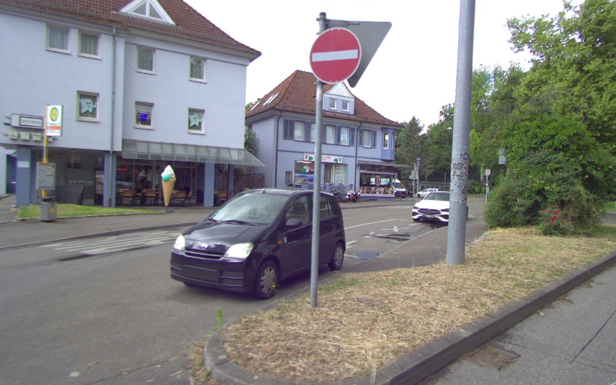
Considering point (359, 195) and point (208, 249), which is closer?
point (208, 249)

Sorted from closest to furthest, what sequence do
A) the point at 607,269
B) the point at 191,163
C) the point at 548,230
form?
the point at 607,269, the point at 548,230, the point at 191,163

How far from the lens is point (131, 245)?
9579 millimetres

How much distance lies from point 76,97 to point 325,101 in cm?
1847

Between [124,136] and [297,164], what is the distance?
1956cm

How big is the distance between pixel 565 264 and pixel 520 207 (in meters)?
5.41

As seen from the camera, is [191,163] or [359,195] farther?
[359,195]

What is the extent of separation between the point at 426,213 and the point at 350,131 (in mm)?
19678

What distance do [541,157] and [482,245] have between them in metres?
4.80

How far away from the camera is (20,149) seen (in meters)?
17.8

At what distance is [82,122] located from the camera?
18.8 meters

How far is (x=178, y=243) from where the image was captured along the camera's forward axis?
5573 millimetres

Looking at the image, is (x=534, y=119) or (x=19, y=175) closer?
(x=534, y=119)

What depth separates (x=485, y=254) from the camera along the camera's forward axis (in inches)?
306

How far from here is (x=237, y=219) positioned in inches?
224

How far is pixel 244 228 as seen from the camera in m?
5.33

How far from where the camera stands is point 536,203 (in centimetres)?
1253

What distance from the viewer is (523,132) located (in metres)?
12.8

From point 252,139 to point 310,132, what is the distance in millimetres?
5594

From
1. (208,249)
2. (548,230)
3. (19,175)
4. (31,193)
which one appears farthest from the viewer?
(31,193)

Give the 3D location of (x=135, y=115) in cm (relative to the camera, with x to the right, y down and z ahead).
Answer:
(-919, -395, 2085)

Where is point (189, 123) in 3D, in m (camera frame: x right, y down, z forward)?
(-6.77, -3.79, 22.29)

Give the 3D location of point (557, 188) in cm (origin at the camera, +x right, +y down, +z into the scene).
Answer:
(722, -12, 1139)
